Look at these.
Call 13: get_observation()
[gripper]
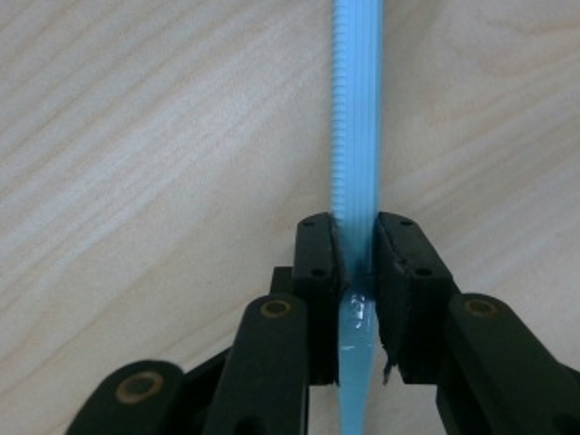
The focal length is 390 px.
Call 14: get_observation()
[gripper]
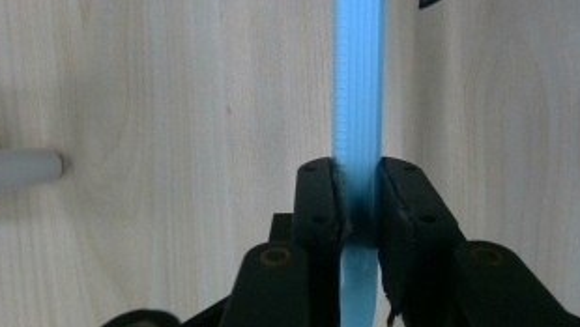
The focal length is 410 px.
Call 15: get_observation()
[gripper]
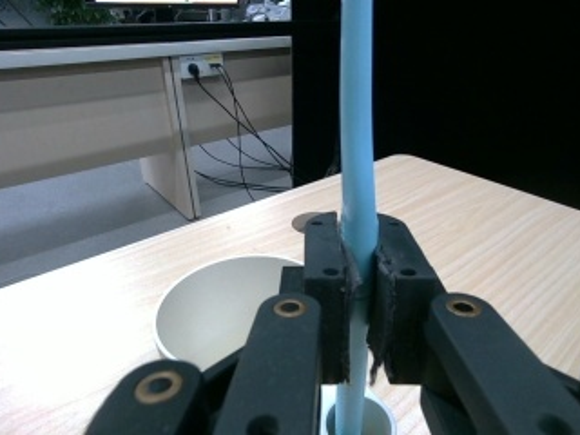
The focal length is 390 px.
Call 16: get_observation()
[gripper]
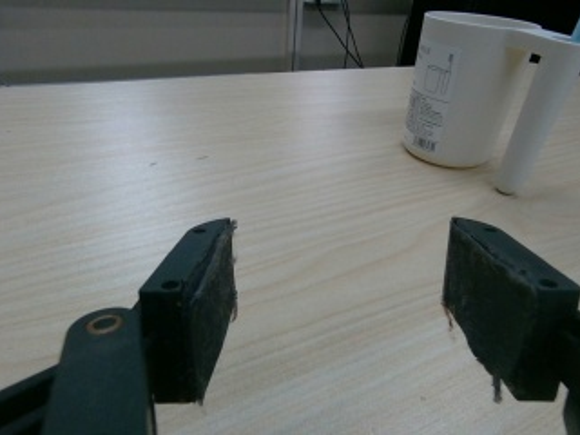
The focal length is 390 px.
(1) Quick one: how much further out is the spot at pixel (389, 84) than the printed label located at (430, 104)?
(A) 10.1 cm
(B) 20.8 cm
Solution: B
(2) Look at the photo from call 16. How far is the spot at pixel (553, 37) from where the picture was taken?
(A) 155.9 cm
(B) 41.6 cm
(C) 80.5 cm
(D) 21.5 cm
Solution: D
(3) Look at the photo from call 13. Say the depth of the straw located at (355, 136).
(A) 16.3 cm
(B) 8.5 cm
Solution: B
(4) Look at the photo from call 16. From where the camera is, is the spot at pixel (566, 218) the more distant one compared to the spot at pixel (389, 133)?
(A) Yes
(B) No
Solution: B
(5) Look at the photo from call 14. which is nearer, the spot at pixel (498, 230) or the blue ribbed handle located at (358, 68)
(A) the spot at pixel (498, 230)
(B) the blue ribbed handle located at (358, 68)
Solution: B
